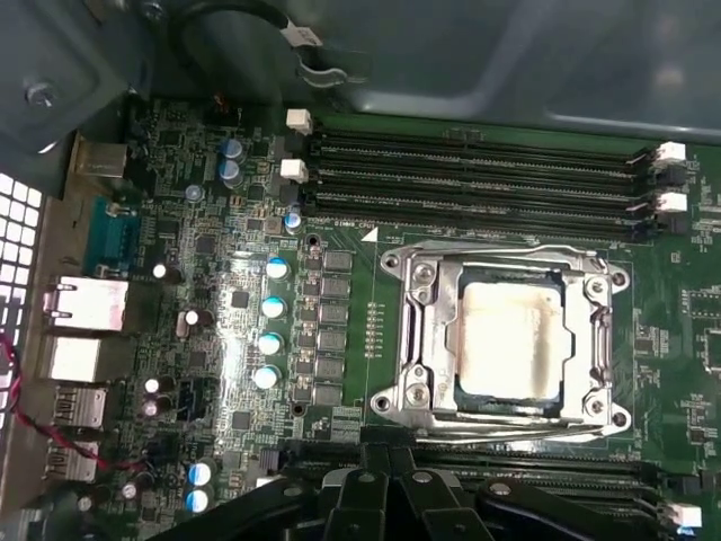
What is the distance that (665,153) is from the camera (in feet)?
0.577

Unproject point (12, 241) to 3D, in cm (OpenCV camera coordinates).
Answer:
(-10.4, -1.0, 13.2)

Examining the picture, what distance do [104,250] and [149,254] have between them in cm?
1.6

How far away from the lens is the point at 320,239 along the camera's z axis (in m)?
0.184

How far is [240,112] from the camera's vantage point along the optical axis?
0.191 m

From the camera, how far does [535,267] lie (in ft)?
0.595

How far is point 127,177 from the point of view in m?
0.163

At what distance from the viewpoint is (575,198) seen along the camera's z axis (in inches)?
7.34

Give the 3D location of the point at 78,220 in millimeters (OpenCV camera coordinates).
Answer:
(-103, -20, 161)

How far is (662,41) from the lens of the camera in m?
0.139

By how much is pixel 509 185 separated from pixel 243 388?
138 mm

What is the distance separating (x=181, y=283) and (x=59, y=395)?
5.7 cm

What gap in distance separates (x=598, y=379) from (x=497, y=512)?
9.3cm

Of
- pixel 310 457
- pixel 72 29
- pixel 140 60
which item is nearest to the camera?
pixel 72 29

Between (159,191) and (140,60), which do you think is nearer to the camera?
(140,60)

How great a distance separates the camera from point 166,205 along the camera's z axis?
0.184 m

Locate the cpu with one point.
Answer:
[514,338]

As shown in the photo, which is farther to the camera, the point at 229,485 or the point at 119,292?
the point at 229,485
